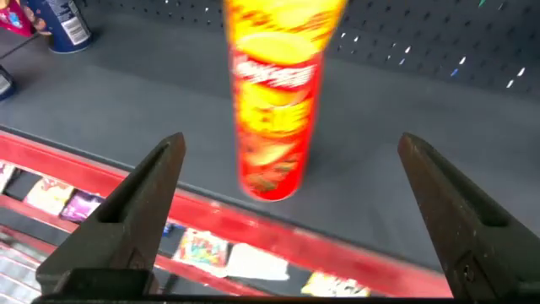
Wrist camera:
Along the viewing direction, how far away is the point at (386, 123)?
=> around 13.9 inches
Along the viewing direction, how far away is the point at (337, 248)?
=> around 9.9 inches
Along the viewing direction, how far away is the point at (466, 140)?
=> around 13.5 inches
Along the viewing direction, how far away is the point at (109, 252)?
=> around 2.7 inches
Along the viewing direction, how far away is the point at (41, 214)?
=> around 27.2 inches
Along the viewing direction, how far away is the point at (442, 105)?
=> around 15.0 inches
